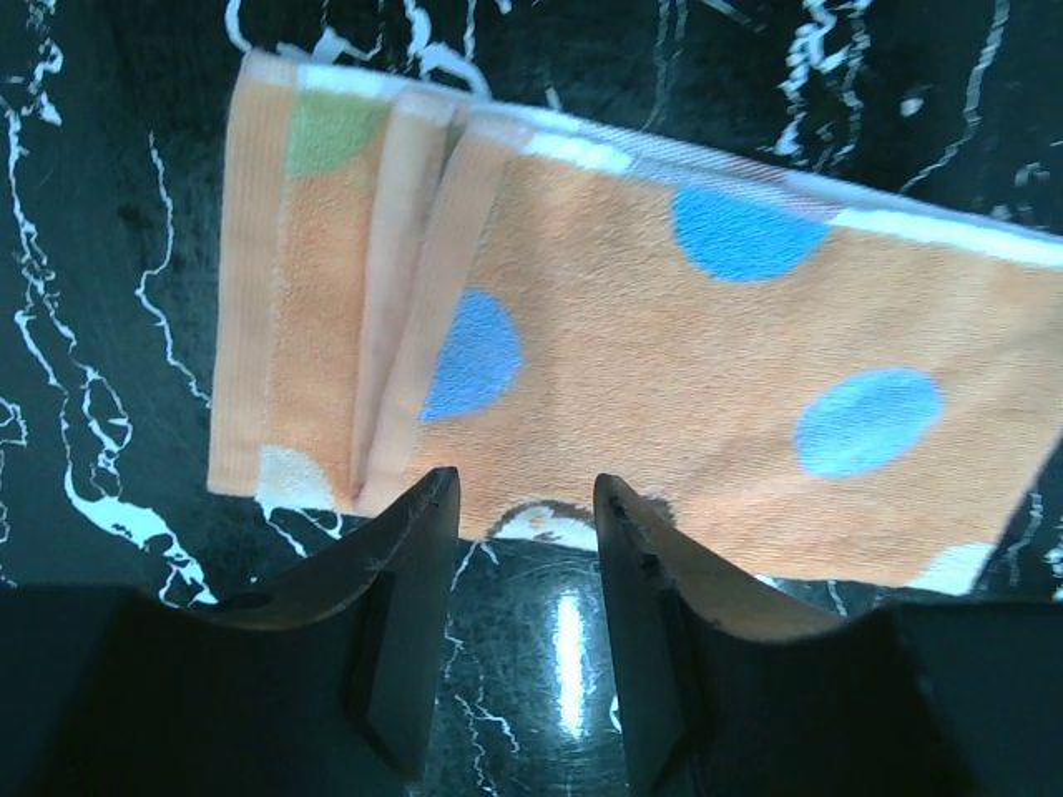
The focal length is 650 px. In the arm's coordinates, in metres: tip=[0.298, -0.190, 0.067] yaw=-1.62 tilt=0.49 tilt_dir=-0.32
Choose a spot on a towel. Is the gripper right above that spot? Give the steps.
Towel: pixel (814, 364)
Going straight down, the gripper lands at: (507, 418)
Offset right in the picture ≈ 0.090 m
Offset up in the picture ≈ 0.013 m
Picture right, in the arm's axes = (cos(yaw), sin(yaw)) = (cos(-1.62), sin(-1.62)) = (-0.049, -0.999)
Picture up, in the arm's axes = (-sin(yaw), cos(yaw)) = (0.999, -0.049)
Move = offset right × picture right + offset up × picture up = 0.090 × (-0.049, -0.999) + 0.013 × (0.999, -0.049) = (0.009, -0.091) m
Target = tip + move = (0.298, -0.190) + (0.009, -0.091) = (0.307, -0.281) m
Distance to move = √(0.009² + (-0.091)²) = 0.091 m
Lined up (within 0.02 m)? 0.091 ≥ 0.02, so no
